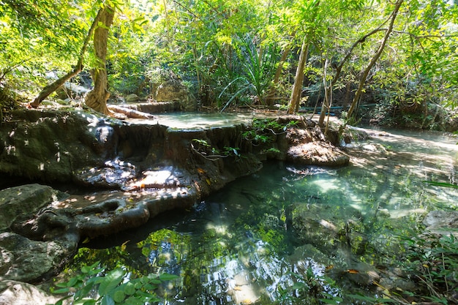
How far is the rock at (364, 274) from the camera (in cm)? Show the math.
Endpoints: (346, 276), (380, 276)
Physical size ~ 32.0 cm
Size in pixels = 380 - 346 = 34 px
Focal length ~ 230 px
Depth = focal length * physical size / size in pixels = 230 * 32.0 / 34 = 216.5 cm
